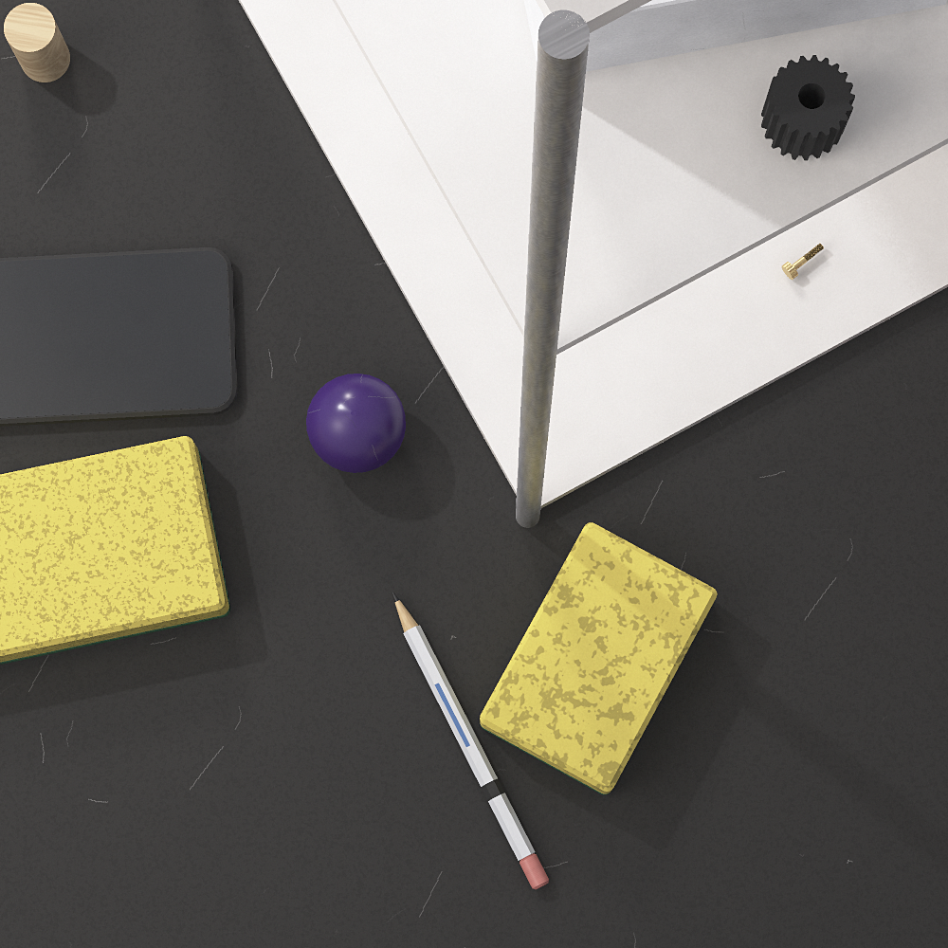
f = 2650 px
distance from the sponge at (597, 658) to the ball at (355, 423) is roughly 132 millimetres
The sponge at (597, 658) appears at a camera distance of 1038 millimetres.
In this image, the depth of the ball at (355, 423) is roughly 1043 millimetres.
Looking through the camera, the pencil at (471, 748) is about 1053 millimetres away.
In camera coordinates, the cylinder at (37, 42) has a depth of 1072 millimetres.
